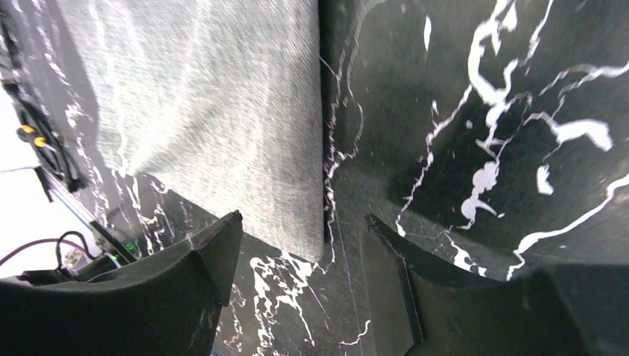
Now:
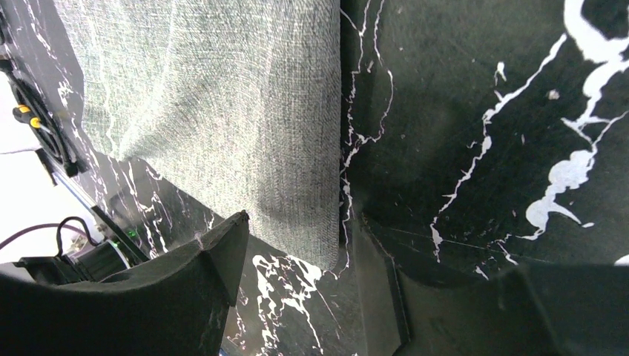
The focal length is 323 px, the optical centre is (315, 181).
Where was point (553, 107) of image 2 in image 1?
[469, 133]
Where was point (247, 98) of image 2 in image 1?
[247, 122]
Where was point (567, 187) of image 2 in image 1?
[485, 188]
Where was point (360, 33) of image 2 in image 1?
[337, 78]
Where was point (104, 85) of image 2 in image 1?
[118, 110]
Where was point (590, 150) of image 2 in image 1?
[495, 162]
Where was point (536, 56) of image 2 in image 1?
[455, 99]
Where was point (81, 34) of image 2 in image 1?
[98, 66]
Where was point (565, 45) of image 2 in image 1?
[472, 92]
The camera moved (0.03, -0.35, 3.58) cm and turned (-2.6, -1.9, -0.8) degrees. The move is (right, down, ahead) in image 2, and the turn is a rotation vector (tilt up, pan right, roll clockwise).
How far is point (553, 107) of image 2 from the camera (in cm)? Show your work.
Same point in image 1: (469, 133)
Lens distortion: small
Corrected for the turn = (469, 133) rotated by (2.6, 1.9, 0.8) degrees = (484, 119)
Disparity in x = 484 - 553 = -69 px
Pixels from centre = 484 - 315 = 169 px
Depth = (focal length * move right - pixels from centre * move ahead) / disparity = (323 * 0.03 - 169 * 3.58) / (-69) = (9.69 - 605.02) / (-69) = -595.33 / (-69) = 8.6 cm
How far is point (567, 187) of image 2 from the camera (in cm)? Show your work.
Same point in image 1: (485, 188)
Lens distortion: small
Corrected for the turn = (485, 188) rotated by (2.6, 1.9, 0.8) degrees = (499, 176)
Disparity in x = 499 - 567 = -68 px
Pixels from centre = 499 - 315 = 184 px
Depth = (focal length * move right - pixels from centre * move ahead) / disparity = (323 * 0.03 - 184 * 3.58) / (-68) = (9.69 - 658.72) / (-68) = -649.03 / (-68) = 9.5 cm
